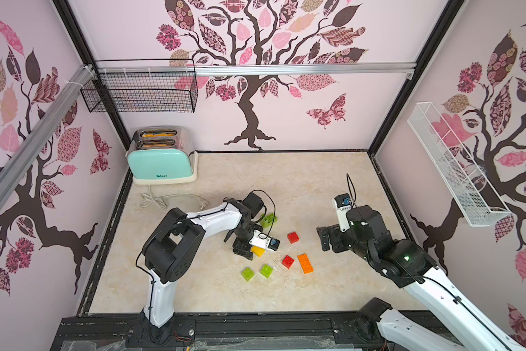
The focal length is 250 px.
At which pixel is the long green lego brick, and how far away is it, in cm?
(267, 222), 95.6 cm
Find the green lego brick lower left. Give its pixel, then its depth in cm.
(248, 274), 85.3 cm
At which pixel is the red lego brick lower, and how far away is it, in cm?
(288, 261), 87.2 cm
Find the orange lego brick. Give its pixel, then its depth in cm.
(306, 267), 87.4 cm
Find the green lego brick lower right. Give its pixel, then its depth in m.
(266, 271), 0.856 m
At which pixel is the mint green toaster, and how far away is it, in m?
(154, 151), 1.006 m
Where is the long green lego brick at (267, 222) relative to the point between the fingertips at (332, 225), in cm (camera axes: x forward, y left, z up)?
19.8, 17.2, -2.5
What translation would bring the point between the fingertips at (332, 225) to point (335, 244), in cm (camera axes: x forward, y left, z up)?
-10.0, 2.7, -2.9
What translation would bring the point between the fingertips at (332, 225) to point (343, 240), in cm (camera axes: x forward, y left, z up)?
-11.3, 1.2, -1.5
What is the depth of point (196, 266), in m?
0.88
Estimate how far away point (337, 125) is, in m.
1.16
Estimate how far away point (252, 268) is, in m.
0.88
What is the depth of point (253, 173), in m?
1.15
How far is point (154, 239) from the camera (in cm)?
53.6
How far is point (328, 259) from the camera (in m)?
0.90
